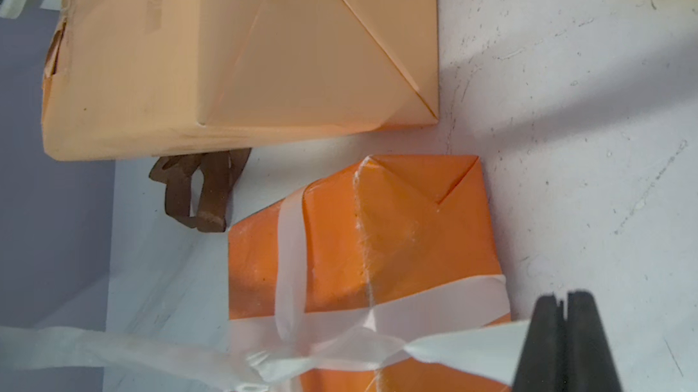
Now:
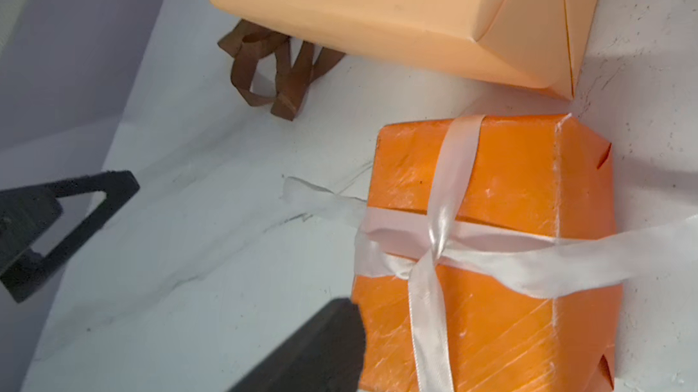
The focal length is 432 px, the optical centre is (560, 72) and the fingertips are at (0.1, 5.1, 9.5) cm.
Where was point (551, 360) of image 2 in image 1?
out of view
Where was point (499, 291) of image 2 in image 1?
[350, 377]
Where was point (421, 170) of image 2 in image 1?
[262, 266]
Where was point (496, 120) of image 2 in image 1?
[313, 187]
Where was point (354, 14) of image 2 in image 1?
[124, 131]
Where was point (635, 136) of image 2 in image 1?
[501, 141]
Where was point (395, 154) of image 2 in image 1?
[241, 255]
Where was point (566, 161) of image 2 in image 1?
[372, 213]
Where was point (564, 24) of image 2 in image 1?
[379, 49]
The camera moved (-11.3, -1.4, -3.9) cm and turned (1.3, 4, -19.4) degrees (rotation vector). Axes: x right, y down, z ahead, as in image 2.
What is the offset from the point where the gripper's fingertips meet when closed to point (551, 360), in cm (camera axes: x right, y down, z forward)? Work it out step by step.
Same point in image 1: out of view, so can't triangulate
Depth ≈ 18.9 cm
Right of the camera ≈ -0.4 cm
Down from the camera ≈ 11.8 cm
Offset = (right, down, depth) − fingertips = (-0.4, 11.8, 18.9) − (0.1, 5.1, 9.5) = (-0.5, 6.7, 9.4) cm
Between the fingers? no
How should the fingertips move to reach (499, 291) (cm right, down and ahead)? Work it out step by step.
Same point in image 1: (350, 377)
Lens distortion: small
Without the rotation = (350, 377) rotated by (-1.3, -4, 19.4) degrees = (210, 308)
Parallax in x = 210 − 499 = -289 px
Pixels from centre = 210 − 560 = -350 px
Depth = (focal length × move right − pixels from centre × move ahead) / parallax = (432 × (-11.3) − (-350) × (-3.9)) / (-289) = (-4881.6 − 1365) / (-289) = -6246.6 / (-289) = 21.6 cm
Right of the camera ≈ -3.1 cm
Down from the camera ≈ 10.2 cm
Offset = (right, down, depth) − fingertips = (-3.1, 10.2, 21.6) − (0.1, 5.1, 9.5) = (-3.2, 5.1, 12.1) cm
Between the fingers? no
